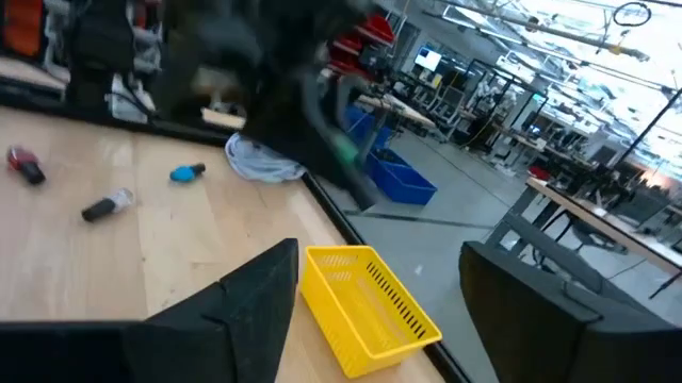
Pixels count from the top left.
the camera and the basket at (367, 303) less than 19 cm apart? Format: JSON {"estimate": false}
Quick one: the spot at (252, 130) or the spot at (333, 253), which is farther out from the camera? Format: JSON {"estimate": "spot at (333, 253)"}
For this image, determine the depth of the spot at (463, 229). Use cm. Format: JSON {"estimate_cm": 337.8}
